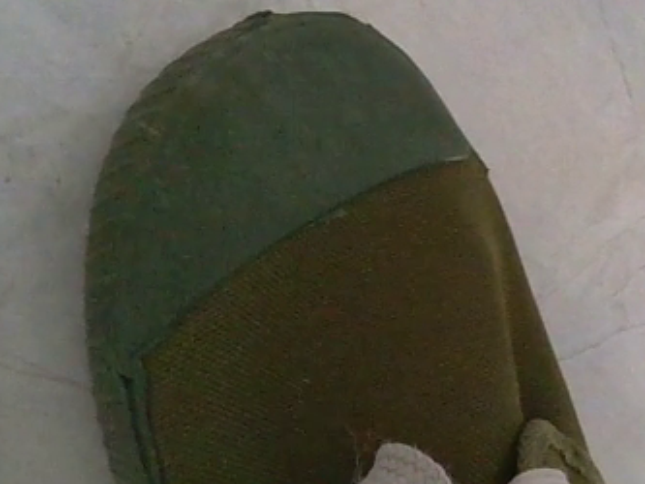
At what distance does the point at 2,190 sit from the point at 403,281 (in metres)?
0.075

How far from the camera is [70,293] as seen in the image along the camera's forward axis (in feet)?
0.498

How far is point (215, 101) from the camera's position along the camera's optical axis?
133mm

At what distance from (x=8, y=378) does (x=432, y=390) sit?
77mm

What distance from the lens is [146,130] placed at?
13.1 cm

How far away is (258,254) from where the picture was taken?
13.3 centimetres

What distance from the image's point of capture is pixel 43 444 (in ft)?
0.479

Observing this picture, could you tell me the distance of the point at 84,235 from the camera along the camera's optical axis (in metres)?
0.155

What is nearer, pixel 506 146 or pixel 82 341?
pixel 82 341

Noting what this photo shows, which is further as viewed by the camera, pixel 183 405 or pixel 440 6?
pixel 440 6

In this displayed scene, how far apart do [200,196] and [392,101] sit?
0.148 ft

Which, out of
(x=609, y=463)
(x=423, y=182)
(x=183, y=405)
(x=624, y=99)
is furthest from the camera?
(x=624, y=99)

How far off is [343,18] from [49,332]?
8.2 cm

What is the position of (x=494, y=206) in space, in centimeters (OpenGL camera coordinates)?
(3.8, 0.8, -16.6)

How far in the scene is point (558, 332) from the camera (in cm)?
22.8

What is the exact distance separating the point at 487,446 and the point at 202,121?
7.7 centimetres

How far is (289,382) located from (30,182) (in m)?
0.062

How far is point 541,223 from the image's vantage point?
0.229m

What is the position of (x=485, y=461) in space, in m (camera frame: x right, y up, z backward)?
(0.030, -0.041, -0.137)

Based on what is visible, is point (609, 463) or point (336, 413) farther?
point (609, 463)

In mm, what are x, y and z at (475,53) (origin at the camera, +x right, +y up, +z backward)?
(45, 55, -221)

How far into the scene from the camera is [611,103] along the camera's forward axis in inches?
10.07

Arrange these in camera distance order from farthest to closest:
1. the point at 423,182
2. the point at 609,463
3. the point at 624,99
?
the point at 624,99 → the point at 609,463 → the point at 423,182
